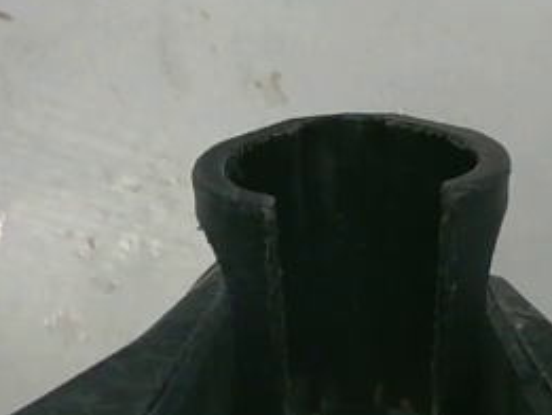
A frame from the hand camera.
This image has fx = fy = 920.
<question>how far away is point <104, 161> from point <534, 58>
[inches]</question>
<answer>Around 7.9 inches, point to point.</answer>
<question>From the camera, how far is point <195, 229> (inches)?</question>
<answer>Somewhere near 16.0 inches.</answer>
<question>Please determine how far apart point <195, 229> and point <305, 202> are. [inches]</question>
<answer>I'd say 11.1 inches.</answer>
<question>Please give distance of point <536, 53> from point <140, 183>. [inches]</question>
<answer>I'd say 7.5 inches.</answer>
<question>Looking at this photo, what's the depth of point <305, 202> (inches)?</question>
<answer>5.0 inches.</answer>
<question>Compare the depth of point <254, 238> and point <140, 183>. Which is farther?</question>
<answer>Point <140, 183> is more distant.</answer>
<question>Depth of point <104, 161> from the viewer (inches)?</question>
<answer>It's 16.2 inches away.</answer>
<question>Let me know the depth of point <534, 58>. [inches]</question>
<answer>Approximately 16.4 inches.</answer>
